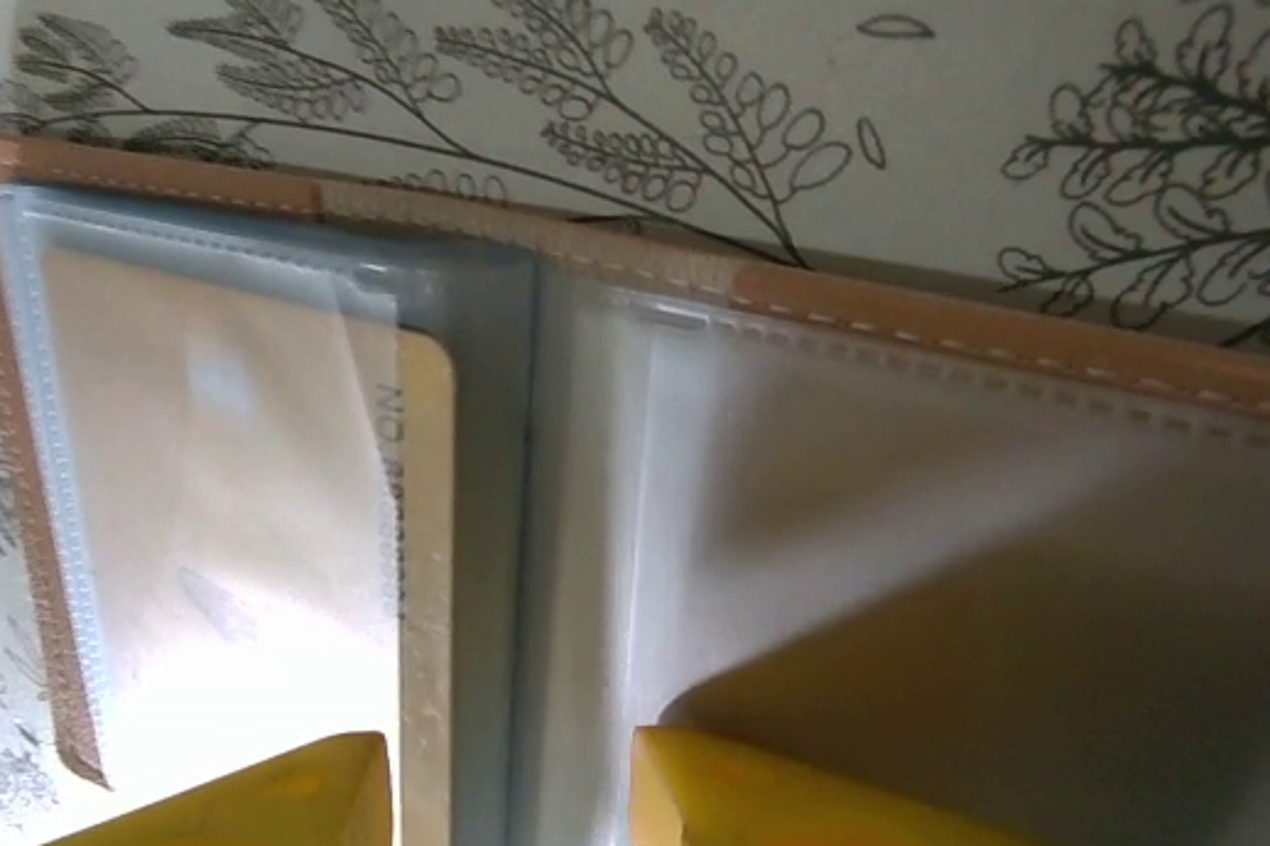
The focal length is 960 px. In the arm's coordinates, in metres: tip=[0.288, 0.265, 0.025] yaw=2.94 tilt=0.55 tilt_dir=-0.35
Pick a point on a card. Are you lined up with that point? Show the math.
Card: pixel (422, 562)
Spot straight below the gripper: (560, 717)
Gap right in the picture ≈ -0.009 m
Gap up in the picture ≈ 0.022 m
Picture right, in the arm's axes = (cos(yaw), sin(yaw)) = (cos(2.94), sin(2.94)) = (-0.980, 0.200)
Picture up, in the arm's axes = (-sin(yaw), cos(yaw)) = (-0.200, -0.980)
Move = gap right × picture right + gap up × picture up = -0.009 × (-0.980, 0.200) + 0.022 × (-0.200, -0.980) = (0.004, -0.023) m
Goal = tip + move = (0.288, 0.265) + (0.004, -0.023) = (0.292, 0.242) m
Length of the move = √(0.004² + (-0.023)²) = 0.023 m
Lined up (within 0.02 m)? 0.023 ≥ 0.02, so no
